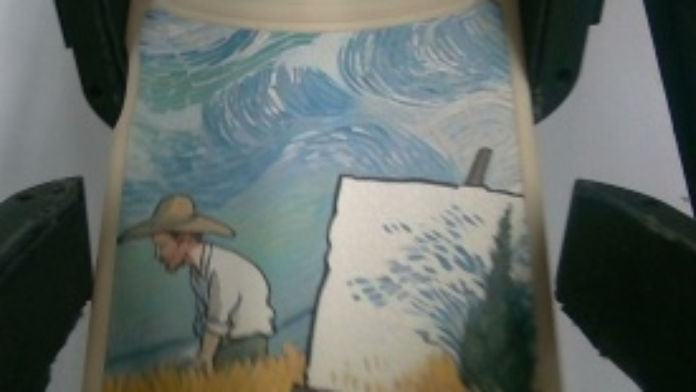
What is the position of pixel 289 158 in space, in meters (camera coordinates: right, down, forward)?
(-0.010, -0.007, 0.095)

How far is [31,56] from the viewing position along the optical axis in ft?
0.69

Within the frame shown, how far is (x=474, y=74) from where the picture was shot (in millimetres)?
103

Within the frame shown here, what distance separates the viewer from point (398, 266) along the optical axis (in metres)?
0.09

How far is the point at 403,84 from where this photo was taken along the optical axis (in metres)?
0.10

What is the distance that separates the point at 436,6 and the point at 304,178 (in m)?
0.04

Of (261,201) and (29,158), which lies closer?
(261,201)

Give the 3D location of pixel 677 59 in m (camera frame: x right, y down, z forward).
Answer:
(0.140, -0.059, 0.252)

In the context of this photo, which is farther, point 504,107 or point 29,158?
point 29,158

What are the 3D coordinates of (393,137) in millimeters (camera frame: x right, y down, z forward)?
(8, -10, 98)

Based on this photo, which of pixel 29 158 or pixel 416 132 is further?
pixel 29 158

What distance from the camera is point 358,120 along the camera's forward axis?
9.8cm

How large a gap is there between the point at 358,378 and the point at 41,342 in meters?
0.05

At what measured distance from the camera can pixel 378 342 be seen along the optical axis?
0.09 meters

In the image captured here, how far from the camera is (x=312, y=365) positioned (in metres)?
0.09

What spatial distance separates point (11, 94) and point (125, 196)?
0.16m

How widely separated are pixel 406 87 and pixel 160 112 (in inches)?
1.76

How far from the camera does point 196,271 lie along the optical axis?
0.293 feet

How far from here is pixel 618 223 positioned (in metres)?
0.08

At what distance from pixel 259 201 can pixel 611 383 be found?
6.09 inches
